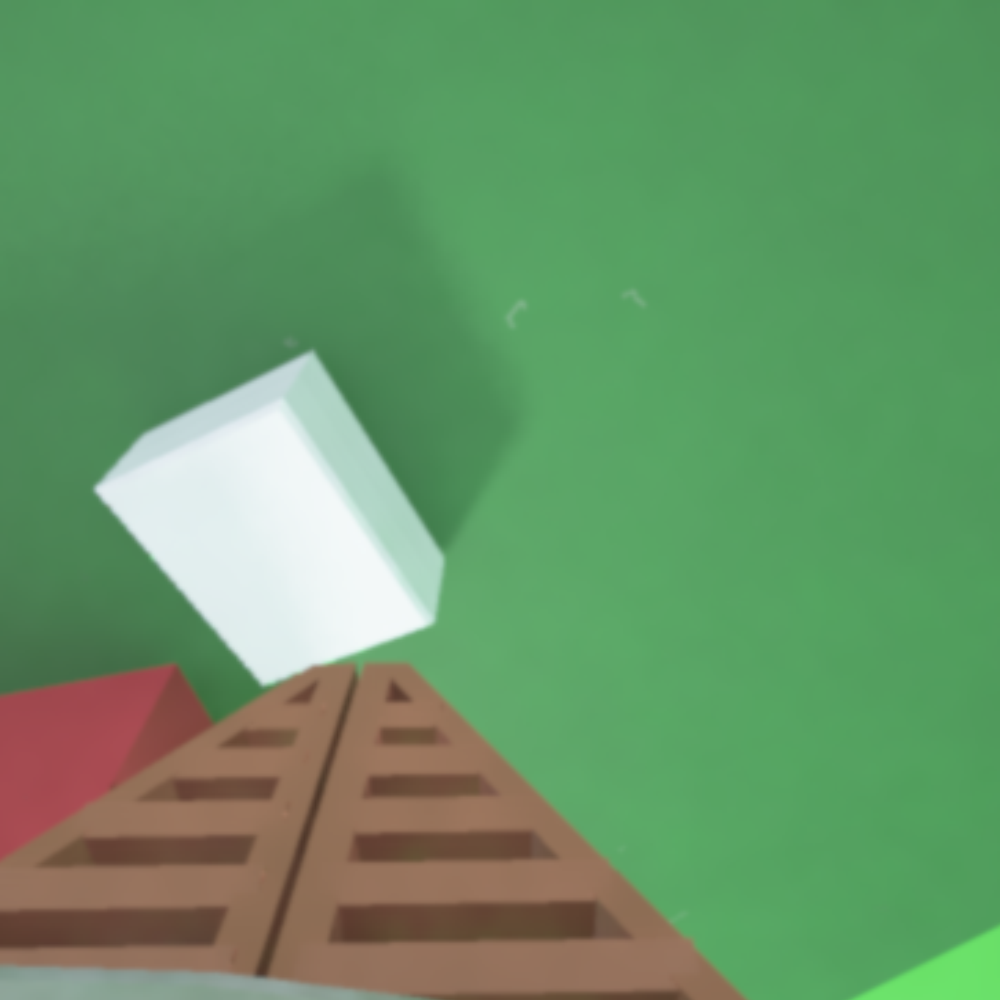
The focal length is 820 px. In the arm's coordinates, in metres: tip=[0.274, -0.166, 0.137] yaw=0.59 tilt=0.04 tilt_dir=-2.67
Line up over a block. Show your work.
Block: at (279, 522)
Going straight down, the gripper lands at: (442, 357)
Gap right in the image ≈ -0.033 m
Gap up in the image ≈ -0.025 m
Image right, in the arm's axes = (cos(yaw), sin(yaw)) = (cos(0.59), sin(0.59)) = (0.831, 0.556)
Image up, in the arm's axes = (-sin(yaw), cos(yaw)) = (-0.556, 0.831)
Move = gap right * image right + gap up * image up = -0.033 * (0.831, 0.556) + (-0.025) * (-0.556, 0.831) = (-0.014, -0.039) m
New position = tip + move = (0.274, -0.166) + (-0.014, -0.039) = (0.260, -0.205) m
Distance to move = sqrt((-0.014)^2 + (-0.039)^2) = 0.041 m
Already lined up (within 0.02 m)? 0.041 >= 0.02, so no
